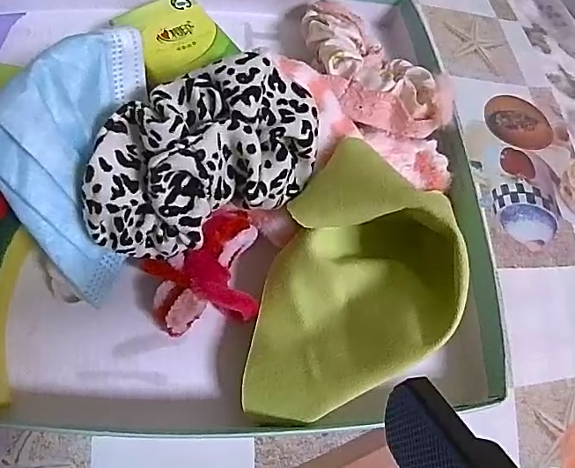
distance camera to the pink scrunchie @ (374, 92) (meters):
0.25
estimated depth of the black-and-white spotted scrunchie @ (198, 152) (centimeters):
18
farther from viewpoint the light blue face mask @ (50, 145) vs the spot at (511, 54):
spot at (511, 54)
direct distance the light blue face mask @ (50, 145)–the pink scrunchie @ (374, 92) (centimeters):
15
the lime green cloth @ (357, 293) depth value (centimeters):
21
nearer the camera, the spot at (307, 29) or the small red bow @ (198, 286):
small red bow @ (198, 286)
